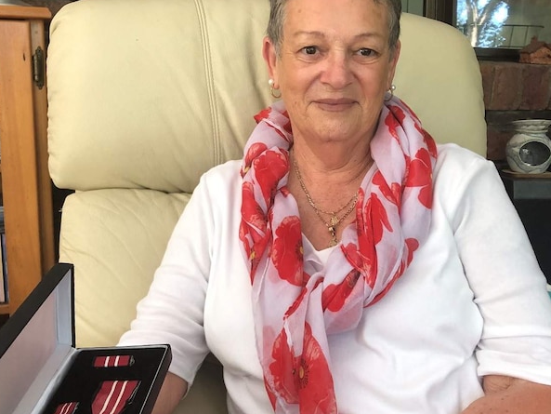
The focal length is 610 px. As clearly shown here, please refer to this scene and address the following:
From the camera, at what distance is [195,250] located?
0.94m

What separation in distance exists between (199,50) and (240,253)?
424 millimetres

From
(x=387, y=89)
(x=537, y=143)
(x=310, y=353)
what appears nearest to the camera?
(x=310, y=353)

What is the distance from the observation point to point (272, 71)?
1.01 meters

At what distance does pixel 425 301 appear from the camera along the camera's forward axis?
33.3 inches

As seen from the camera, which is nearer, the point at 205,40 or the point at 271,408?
the point at 271,408

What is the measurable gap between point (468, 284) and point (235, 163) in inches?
16.6

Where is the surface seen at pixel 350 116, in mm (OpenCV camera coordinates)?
(112, -134, 914)

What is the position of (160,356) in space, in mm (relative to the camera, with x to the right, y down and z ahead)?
(-135, 176, 725)

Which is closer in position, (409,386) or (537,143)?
(409,386)

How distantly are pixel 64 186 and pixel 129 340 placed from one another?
1.27ft

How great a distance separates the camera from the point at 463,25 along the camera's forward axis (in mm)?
2228

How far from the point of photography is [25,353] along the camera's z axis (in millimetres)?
606

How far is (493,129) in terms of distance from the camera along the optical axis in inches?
77.9

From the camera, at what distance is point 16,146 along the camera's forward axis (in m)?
1.30

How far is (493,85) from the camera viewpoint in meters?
1.97

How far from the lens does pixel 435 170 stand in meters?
0.92

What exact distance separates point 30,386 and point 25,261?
0.79 metres

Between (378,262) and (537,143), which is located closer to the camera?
(378,262)

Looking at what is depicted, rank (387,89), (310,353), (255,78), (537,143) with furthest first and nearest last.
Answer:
(537,143) > (255,78) > (387,89) > (310,353)

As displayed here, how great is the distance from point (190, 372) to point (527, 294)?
1.61ft

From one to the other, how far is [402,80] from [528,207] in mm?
668

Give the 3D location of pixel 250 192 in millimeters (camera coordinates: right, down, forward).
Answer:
(-38, -22, 926)
